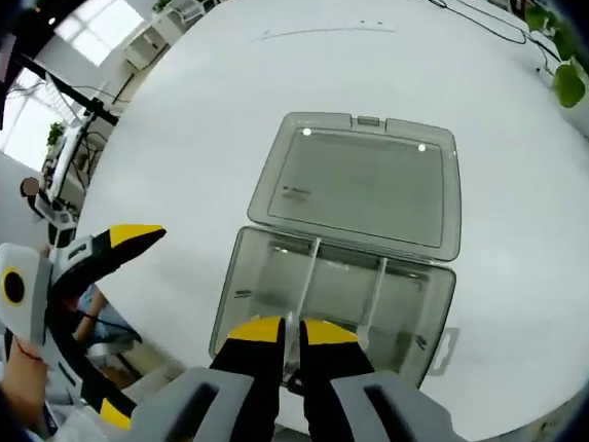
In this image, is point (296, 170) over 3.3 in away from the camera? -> yes
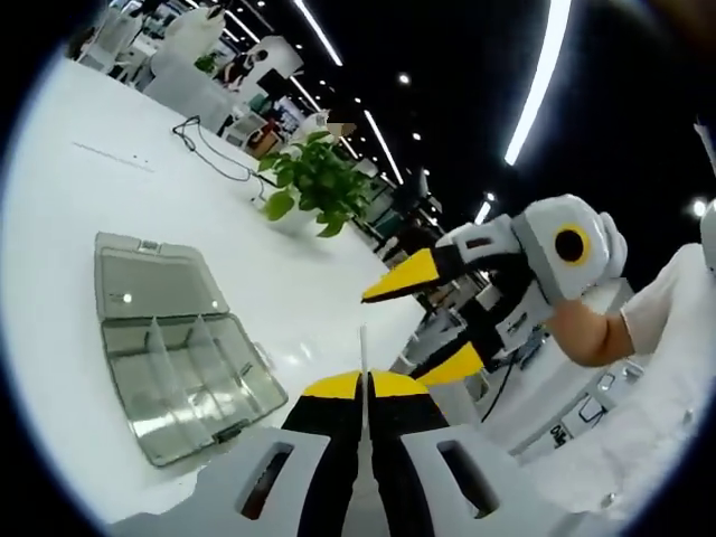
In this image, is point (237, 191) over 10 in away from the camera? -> yes
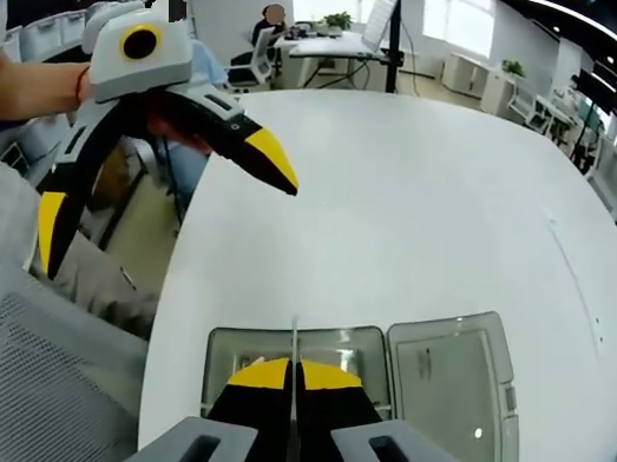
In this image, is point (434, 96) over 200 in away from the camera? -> no
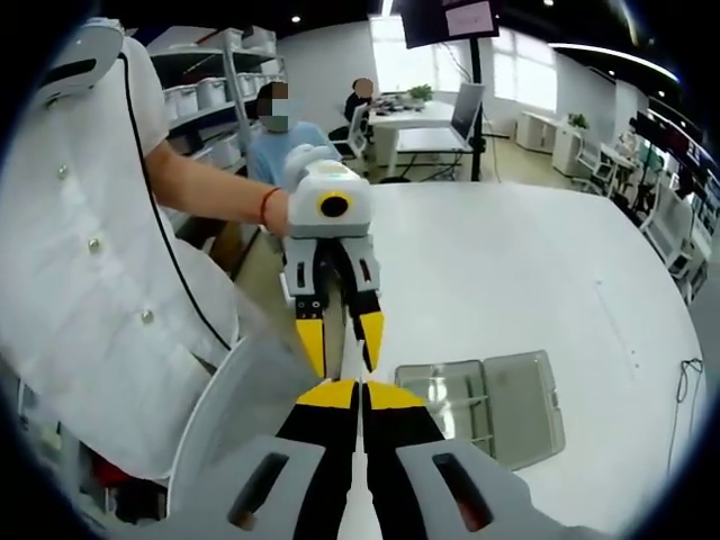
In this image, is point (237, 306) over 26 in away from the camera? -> no
